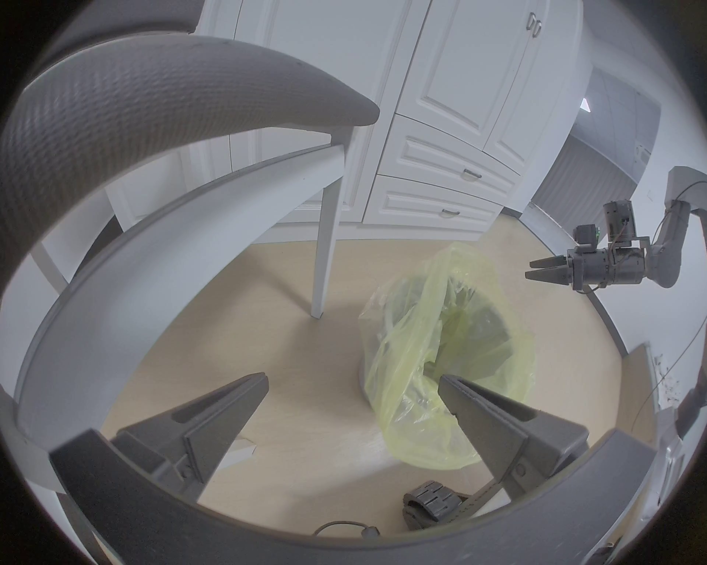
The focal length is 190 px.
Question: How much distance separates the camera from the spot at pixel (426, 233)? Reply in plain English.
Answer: The spot at pixel (426, 233) is at a depth of 32.3 inches.

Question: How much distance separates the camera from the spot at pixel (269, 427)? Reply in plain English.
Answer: The spot at pixel (269, 427) is at a depth of 11.4 inches.

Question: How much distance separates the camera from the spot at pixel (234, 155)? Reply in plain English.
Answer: The spot at pixel (234, 155) is at a depth of 14.2 inches.

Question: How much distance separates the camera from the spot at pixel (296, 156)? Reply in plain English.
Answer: The spot at pixel (296, 156) is at a depth of 4.8 inches.

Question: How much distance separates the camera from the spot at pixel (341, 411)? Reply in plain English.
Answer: The spot at pixel (341, 411) is at a depth of 13.4 inches.

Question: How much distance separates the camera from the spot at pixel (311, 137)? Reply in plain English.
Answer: The spot at pixel (311, 137) is at a depth of 15.5 inches.

